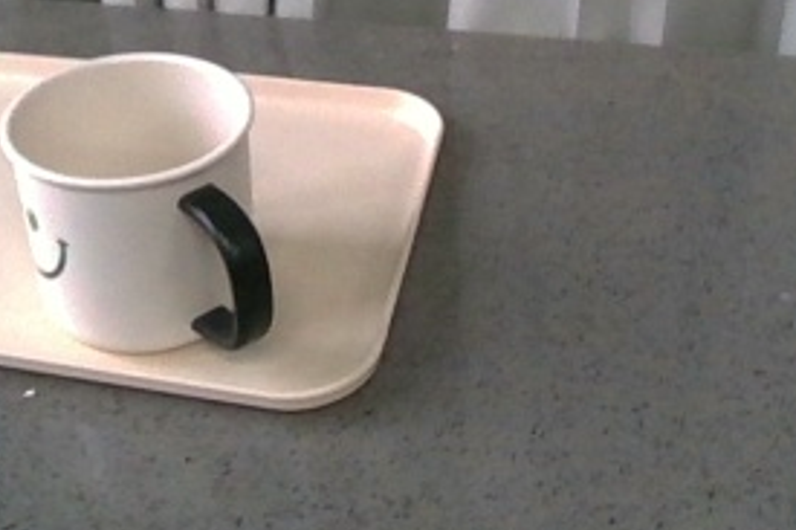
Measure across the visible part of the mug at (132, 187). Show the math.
Real size ≈ 11.9 cm
Opposite edges: (119, 57), (149, 351)
Size in pixels = √((149 - 119)² + (351 - 57)²) = 296 px
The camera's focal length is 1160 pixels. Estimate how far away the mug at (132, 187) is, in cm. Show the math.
Distance = focal length × real size / size in pixels = 1160 × 11.9 / 296 = 46.6 cm
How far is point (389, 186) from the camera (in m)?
0.544
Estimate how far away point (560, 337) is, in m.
0.458
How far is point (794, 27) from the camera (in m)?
0.647
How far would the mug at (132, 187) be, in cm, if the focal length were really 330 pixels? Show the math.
Distance = focal length × real size / size in pixels = 330 × 11.9 / 296 = 13.3 cm
